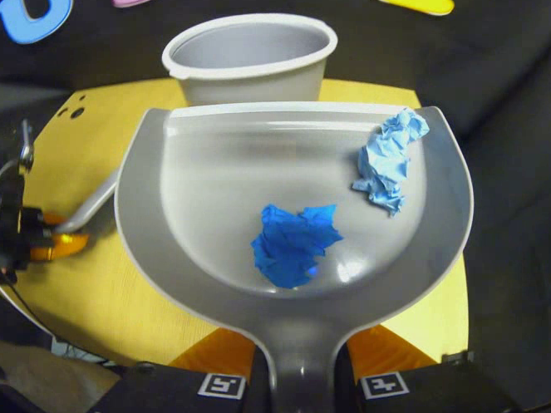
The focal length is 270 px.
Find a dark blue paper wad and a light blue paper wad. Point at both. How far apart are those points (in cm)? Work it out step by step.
Dark blue paper wad: at (294, 243), depth ≈ 15.2 cm
Light blue paper wad: at (389, 160), depth ≈ 16.2 cm
Difference across the image ≈ 8.3 cm
Depth difference = 16.2 - 15.2 = 1.0 cm
Distance = √(difference across the image² + depth difference²) = √(8.3² + 1.0²) = 8.4 cm
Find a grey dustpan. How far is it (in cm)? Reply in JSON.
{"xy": [196, 162], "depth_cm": 17.2}
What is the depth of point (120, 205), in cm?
12.1
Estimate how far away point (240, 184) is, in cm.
16.8
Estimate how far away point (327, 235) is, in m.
0.153
